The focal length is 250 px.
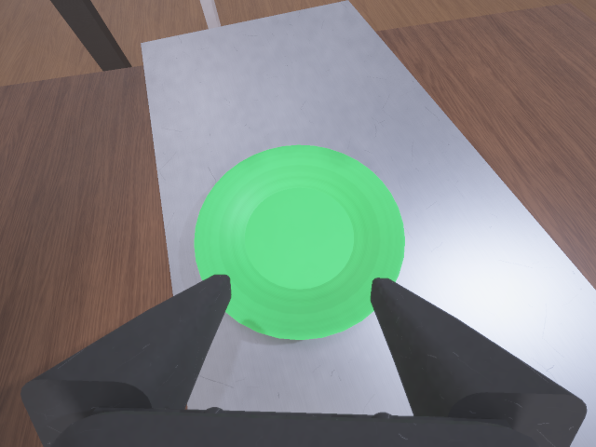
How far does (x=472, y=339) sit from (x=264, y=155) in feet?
0.739

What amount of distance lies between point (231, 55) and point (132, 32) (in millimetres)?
2154

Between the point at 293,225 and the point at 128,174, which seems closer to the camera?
the point at 293,225

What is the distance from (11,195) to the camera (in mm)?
265

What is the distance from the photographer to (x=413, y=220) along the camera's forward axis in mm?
244

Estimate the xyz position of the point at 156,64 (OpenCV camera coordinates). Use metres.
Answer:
(-0.205, -0.230, 0.355)

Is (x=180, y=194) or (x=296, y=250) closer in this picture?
(x=296, y=250)

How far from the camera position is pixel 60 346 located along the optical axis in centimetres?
20.2

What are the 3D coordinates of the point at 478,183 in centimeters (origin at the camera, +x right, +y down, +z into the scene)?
(19.2, -4.2, 26.1)

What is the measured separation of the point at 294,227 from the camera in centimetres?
23.8

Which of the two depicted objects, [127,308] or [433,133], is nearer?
[127,308]

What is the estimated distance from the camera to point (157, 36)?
176.8 cm

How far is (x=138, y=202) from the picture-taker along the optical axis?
25.9 cm

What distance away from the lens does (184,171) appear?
27.3 centimetres

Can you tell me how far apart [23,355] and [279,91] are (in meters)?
0.369

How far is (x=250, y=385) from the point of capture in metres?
0.187

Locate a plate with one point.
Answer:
(300, 240)

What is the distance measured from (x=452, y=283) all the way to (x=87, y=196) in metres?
0.375
